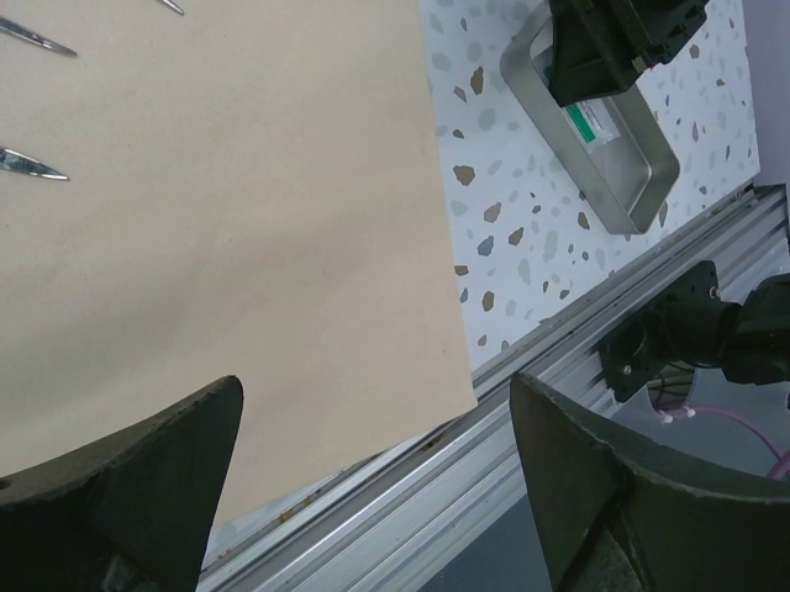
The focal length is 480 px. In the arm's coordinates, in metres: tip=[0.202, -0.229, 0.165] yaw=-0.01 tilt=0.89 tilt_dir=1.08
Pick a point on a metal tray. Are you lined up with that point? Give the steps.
Metal tray: at (626, 178)
Going straight down, the gripper lands at: (254, 321)
Gap right in the picture ≈ 0.345 m
Gap up in the picture ≈ 0.114 m
Picture right, in the arm's axes = (cos(yaw), sin(yaw)) = (cos(-0.01), sin(-0.01)) = (1.000, -0.010)
Picture up, in the arm's axes = (-sin(yaw), cos(yaw)) = (0.010, 1.000)
Move = gap right × picture right + gap up × picture up = 0.345 × (1.000, -0.010) + 0.114 × (0.010, 1.000) = (0.346, 0.111) m
Target = tip + move = (0.202, -0.229) + (0.346, 0.111) = (0.548, -0.118) m
Distance to move = √(0.346² + 0.111²) = 0.363 m
Lined up (within 0.02 m)? 0.363 ≥ 0.02, so no
